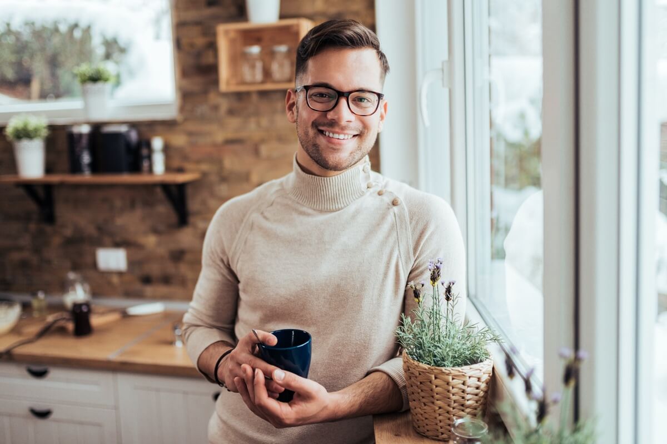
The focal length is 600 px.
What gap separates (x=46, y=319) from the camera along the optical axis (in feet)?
8.43

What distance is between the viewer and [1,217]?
2.87 meters

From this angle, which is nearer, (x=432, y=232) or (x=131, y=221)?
(x=432, y=232)

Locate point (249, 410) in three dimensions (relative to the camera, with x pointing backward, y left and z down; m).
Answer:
(-1.40, 0.20, 0.44)

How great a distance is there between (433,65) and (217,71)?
0.97 metres

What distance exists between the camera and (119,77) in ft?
8.87

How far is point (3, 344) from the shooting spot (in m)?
2.30

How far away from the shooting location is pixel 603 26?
2.24 ft

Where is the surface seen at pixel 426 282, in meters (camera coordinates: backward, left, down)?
(-1.29, -0.20, 0.13)

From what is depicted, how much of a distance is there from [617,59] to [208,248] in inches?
42.8

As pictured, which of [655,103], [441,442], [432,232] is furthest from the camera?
[432,232]

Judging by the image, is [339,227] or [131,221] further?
[131,221]

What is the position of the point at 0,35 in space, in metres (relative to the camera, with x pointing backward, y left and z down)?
(-2.83, 1.57, -0.88)

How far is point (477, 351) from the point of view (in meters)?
1.04

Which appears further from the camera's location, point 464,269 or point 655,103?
point 464,269

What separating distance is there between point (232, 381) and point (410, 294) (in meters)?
0.42

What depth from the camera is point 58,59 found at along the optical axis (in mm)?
2779

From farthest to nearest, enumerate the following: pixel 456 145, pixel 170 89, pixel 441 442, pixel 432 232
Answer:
pixel 170 89 → pixel 456 145 → pixel 432 232 → pixel 441 442

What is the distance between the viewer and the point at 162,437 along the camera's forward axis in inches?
84.9

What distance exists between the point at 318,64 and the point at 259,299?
1.79 feet

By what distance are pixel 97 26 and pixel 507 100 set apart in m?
2.13

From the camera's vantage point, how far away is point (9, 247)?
9.42 feet

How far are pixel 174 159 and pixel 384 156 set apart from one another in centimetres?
98
